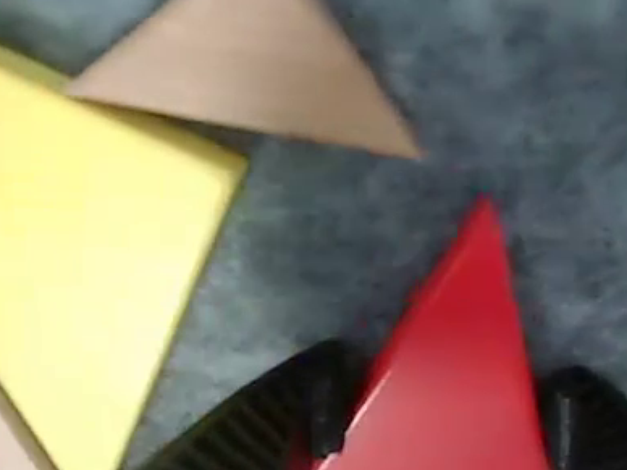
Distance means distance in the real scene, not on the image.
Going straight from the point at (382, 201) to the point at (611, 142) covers 0.03 m.
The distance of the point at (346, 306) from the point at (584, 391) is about 0.04 m.
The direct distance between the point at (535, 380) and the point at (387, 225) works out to 0.03 m.
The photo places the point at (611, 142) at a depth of 0.10 m.
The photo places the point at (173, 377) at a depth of 0.12 m.
